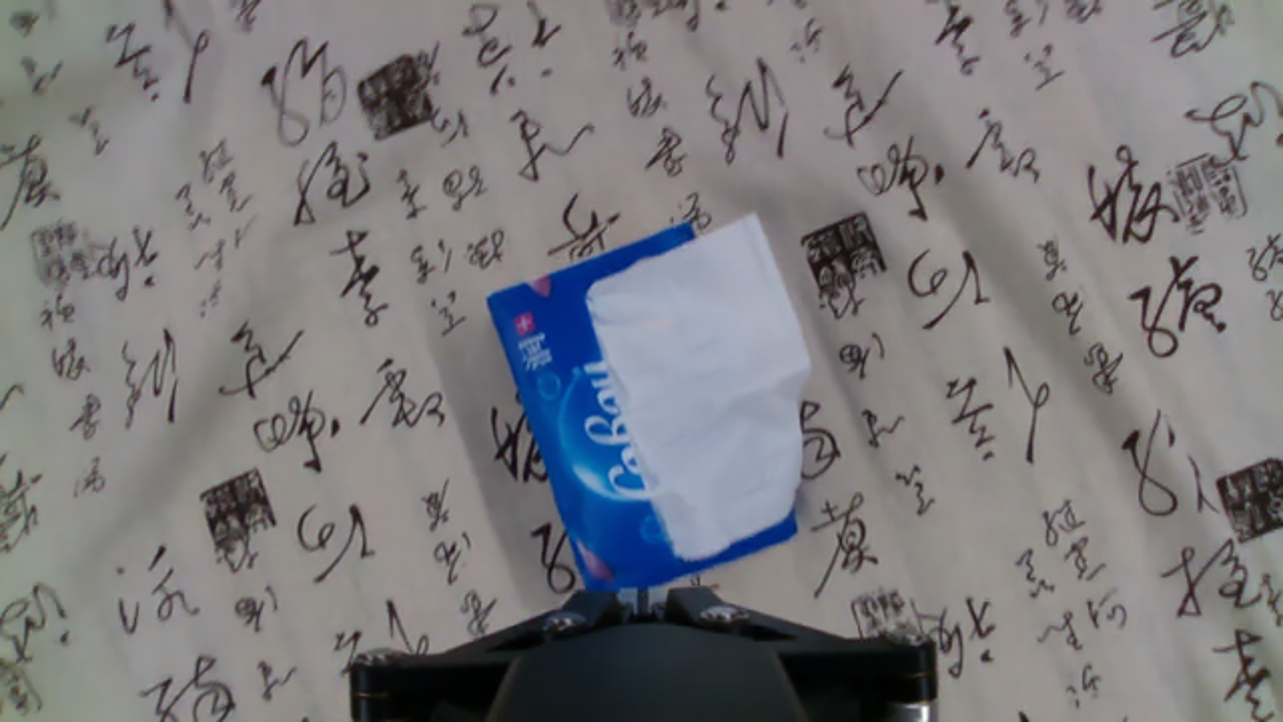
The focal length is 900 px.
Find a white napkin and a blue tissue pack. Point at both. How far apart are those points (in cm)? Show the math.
White napkin: at (696, 327), depth ≈ 36.7 cm
Blue tissue pack: at (626, 558), depth ≈ 37.0 cm
Offset across the image ≈ 9.8 cm
Depth offset = 37.0 − 36.7 = 0.3 cm
Straight-line distance = √(offset across the image² + depth offset²) = √(9.8² + 0.3²) = 9.8 cm
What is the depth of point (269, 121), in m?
0.435
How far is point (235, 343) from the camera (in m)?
0.431
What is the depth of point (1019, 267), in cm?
40.5
